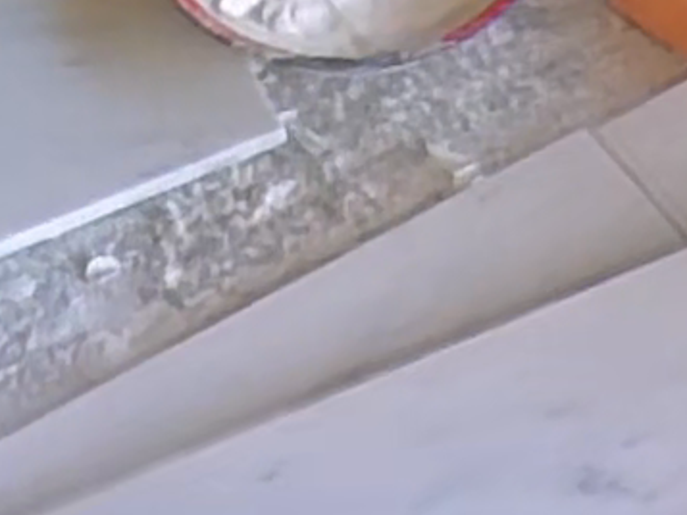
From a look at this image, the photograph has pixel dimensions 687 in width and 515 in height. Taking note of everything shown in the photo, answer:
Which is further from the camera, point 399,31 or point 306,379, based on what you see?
point 399,31

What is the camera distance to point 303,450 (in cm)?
47.3

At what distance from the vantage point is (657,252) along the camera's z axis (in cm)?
52.2

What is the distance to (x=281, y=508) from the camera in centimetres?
46.1

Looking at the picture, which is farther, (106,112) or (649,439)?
(106,112)

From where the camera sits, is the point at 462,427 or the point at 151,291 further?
the point at 151,291

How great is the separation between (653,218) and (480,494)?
0.138 m

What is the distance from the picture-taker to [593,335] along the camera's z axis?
0.491 m

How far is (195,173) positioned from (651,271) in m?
0.186

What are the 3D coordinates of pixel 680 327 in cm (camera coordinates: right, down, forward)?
(12.2, 2.5, 49.1)

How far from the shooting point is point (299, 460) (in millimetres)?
471

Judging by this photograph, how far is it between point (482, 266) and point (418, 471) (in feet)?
0.289

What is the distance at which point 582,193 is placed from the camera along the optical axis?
52.8 centimetres

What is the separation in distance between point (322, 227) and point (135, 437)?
0.380 feet

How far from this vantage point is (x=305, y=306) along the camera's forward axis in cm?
51.3

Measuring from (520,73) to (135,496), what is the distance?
0.245 meters

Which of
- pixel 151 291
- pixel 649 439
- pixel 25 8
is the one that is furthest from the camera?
pixel 25 8

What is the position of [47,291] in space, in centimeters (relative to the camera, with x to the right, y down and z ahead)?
(-11.6, 1.3, 52.7)

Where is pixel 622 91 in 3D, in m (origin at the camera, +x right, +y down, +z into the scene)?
(0.118, -0.070, 0.566)

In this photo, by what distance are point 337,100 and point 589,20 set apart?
0.118 metres

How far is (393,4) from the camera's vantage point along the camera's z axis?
1.835 ft

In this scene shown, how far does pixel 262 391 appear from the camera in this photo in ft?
1.608

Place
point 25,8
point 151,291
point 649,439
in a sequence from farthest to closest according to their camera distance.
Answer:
point 25,8 > point 151,291 > point 649,439
